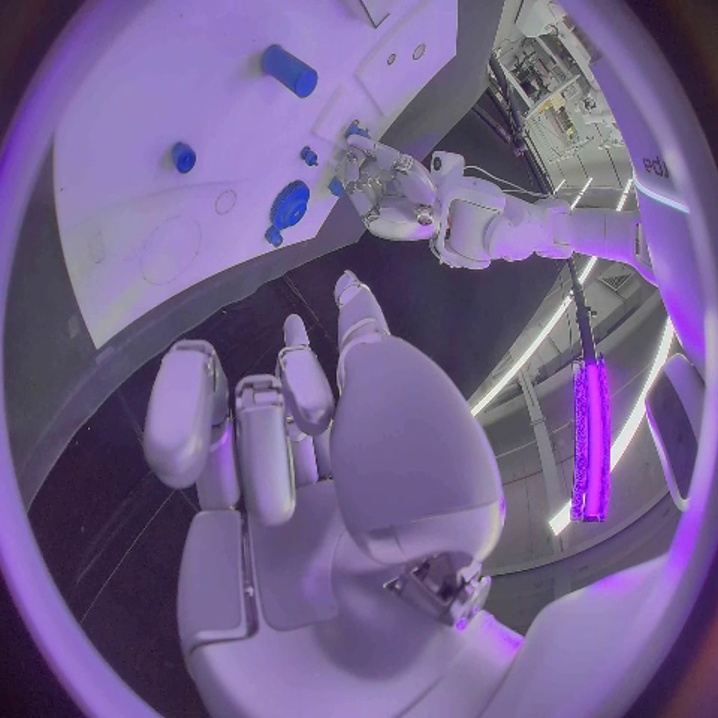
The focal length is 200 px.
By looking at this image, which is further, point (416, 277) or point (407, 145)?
point (416, 277)

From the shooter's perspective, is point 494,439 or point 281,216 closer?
point 281,216

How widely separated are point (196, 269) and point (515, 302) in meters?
1.487

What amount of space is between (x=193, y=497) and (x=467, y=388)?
149.2cm

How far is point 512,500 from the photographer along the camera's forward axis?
1817 mm

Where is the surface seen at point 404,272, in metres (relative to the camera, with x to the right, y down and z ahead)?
(0.284, -0.374, 1.033)

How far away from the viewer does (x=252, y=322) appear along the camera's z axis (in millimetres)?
729

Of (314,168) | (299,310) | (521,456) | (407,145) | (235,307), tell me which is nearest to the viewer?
(314,168)

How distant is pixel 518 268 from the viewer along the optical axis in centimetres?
94.7

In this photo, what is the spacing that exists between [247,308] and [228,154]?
2.241ft

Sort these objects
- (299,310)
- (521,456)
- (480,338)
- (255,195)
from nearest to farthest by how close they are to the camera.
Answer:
(255,195), (299,310), (480,338), (521,456)

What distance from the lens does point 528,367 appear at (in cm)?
210.7

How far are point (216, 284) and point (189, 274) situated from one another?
2.83 inches

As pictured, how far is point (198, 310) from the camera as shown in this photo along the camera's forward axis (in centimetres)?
23.5

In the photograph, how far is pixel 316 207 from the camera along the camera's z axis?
1.007 feet

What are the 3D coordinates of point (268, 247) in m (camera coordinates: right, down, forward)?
(-0.130, -0.139, 0.279)

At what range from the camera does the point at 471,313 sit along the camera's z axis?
3.489ft

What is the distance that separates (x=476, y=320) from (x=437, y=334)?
262 mm

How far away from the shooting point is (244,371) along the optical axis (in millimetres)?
707

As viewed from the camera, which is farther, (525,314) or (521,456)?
(521,456)

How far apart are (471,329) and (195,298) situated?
4.204ft

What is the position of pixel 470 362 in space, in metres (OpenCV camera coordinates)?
(0.746, 0.018, 1.145)

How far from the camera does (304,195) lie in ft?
0.750
